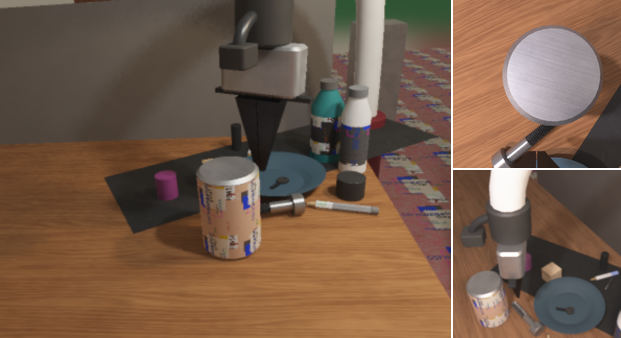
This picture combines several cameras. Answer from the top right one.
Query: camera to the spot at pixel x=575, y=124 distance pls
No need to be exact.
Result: Around 22 centimeters.
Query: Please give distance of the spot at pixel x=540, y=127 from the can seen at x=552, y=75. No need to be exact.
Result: I get 11 centimeters.
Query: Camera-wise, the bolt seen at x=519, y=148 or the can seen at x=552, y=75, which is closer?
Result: The can, I think.
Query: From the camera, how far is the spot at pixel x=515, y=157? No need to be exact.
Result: About 20 centimeters from the camera.
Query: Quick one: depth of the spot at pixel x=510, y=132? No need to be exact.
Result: The depth is 22 centimeters.
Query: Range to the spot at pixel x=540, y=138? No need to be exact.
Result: It's 20 centimeters away.
